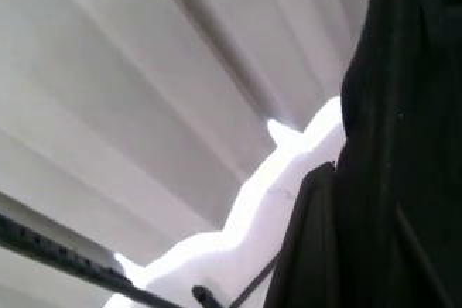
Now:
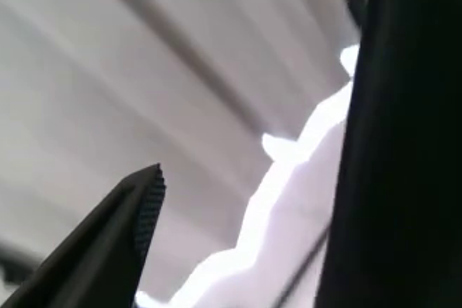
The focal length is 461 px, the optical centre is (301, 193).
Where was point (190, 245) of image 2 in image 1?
[174, 219]
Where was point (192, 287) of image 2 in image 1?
[169, 260]
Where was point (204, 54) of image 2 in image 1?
[223, 29]
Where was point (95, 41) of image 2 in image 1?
out of view
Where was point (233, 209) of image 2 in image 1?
[225, 189]
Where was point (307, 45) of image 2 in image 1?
[328, 38]
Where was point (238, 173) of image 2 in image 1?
[237, 154]
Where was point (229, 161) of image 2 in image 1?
[229, 141]
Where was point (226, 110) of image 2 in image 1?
[236, 89]
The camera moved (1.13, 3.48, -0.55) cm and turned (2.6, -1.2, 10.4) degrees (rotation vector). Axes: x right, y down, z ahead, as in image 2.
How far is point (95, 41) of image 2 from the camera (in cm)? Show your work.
Same point in image 1: out of view, so can't triangulate
Estimated depth ≈ 84.4 cm
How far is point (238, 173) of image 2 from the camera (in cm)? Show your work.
Same point in image 1: (237, 154)
Lens distortion: small
With the camera's turn undone = (237, 154) rotated by (-2.6, 1.2, -10.4) degrees = (243, 186)
Parallax in y = 186 − 173 = 13 px
Pixels from centre = 186 − 193 = -7 px
Depth = (focal length × move down − pixels from centre × move ahead) ÷ parallax = (461 × 3.48 − (-7) × (-0.55)) ÷ 13 = (1604.28 − 3.85) ÷ 13 = 1600.43 ÷ 13 = 123.1 cm
